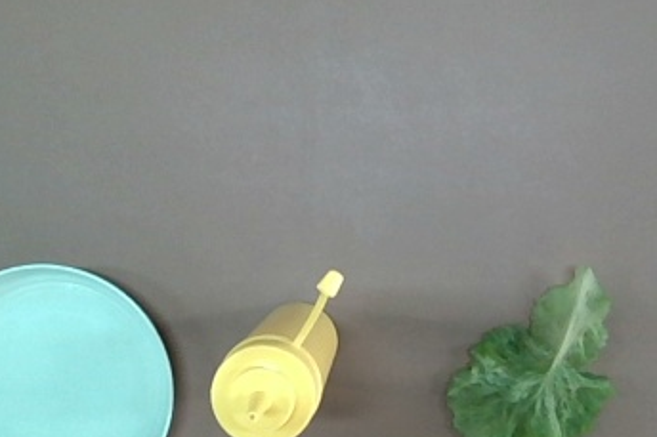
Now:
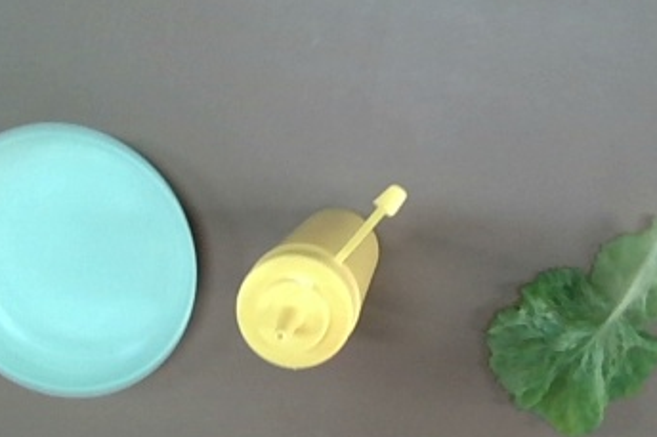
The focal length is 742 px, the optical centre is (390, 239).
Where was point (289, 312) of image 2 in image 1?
[258, 395]
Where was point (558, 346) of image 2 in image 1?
[512, 397]
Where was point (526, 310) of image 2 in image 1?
[477, 368]
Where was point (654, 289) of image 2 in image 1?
[587, 331]
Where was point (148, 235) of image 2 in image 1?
[123, 352]
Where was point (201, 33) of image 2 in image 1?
[152, 164]
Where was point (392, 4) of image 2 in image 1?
[317, 117]
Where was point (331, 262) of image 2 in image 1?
[290, 346]
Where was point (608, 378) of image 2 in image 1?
[563, 420]
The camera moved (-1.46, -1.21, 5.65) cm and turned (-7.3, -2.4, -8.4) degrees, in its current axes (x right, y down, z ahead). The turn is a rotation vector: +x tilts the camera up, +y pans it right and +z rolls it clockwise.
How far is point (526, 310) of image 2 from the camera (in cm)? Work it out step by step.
Same point in image 1: (477, 368)
Lens distortion: small
Without the rotation = (477, 368) rotated by (7.3, 2.4, 8.4) degrees = (494, 286)
Parallax in x = 494 - 526 = -32 px
Pixels from centre = 494 - 390 = 104 px
Depth = (focal length × move right - pixels from centre × move ahead) / parallax = (742 × (-1.46) - 104 × 5.65) / (-32) = (-1083.32 - 587.6) / (-32) = -1670.92 / (-32) = 52.2 cm
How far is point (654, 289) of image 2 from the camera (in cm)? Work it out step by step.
Same point in image 1: (587, 331)
Lens distortion: small
Without the rotation = (587, 331) rotated by (7.3, 2.4, 8.4) degrees = (610, 267)
Parallax in x = 610 - 654 = -44 px
Pixels from centre = 610 - 390 = 220 px
Depth = (focal length × move right - pixels from centre × move ahead) / parallax = (742 × (-1.46) - 220 × 5.65) / (-44) = (-1083.32 - 1243) / (-44) = -2326.32 / (-44) = 52.9 cm
